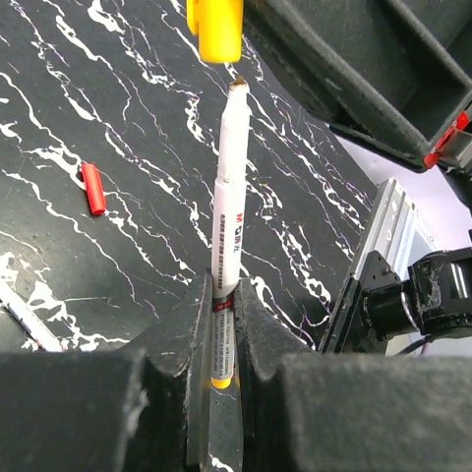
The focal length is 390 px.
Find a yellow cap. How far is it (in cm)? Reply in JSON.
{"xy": [215, 28], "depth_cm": 9.4}
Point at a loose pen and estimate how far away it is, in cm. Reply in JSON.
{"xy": [14, 307], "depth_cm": 25.0}
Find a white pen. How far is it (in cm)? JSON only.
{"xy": [228, 197], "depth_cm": 12.0}
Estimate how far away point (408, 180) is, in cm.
66.7
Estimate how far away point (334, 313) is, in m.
0.456
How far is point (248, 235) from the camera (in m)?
0.415
